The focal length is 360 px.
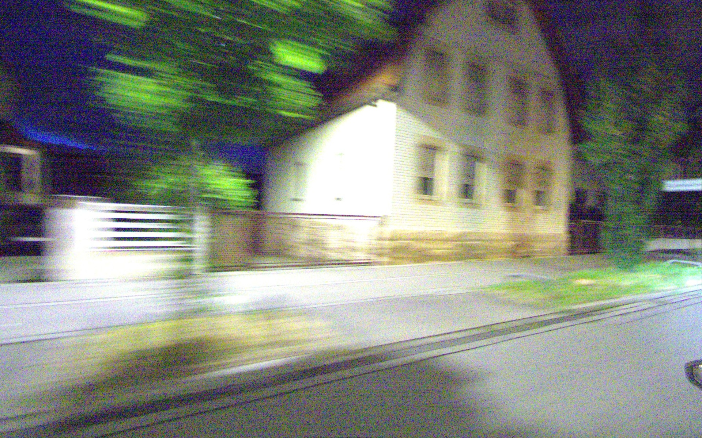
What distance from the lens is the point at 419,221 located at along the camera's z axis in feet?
35.8

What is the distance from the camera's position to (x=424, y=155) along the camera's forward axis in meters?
11.1

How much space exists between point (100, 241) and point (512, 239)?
1229cm

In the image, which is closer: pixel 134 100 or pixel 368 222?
pixel 134 100

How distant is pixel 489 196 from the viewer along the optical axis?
12.5 m

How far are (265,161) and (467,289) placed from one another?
14.9 m

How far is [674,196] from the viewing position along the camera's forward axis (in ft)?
66.8

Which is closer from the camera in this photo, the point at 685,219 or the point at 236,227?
the point at 236,227

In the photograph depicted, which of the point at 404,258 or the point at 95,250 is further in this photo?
the point at 404,258

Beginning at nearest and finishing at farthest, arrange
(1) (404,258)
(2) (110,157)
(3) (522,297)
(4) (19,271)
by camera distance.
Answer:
(3) (522,297) → (4) (19,271) → (1) (404,258) → (2) (110,157)

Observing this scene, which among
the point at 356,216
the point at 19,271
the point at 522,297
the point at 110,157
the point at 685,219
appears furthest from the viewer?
the point at 110,157

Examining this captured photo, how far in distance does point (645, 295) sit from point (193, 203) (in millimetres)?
8838

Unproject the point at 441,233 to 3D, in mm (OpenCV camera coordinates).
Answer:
(2746, 364, 11217)

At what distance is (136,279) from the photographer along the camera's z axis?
6.86 metres

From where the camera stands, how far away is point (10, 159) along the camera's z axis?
57.9 feet

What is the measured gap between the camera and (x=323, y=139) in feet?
44.0

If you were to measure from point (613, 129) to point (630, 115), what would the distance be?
519 millimetres

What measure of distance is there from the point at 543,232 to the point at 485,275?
6876 mm

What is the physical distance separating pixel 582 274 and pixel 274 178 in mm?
13709

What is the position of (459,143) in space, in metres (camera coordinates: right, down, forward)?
(3.41, -2.42, 11.63)

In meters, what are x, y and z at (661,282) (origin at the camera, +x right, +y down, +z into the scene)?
(7.26, 1.39, 8.50)

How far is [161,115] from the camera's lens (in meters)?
3.66

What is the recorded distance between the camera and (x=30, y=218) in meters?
9.83
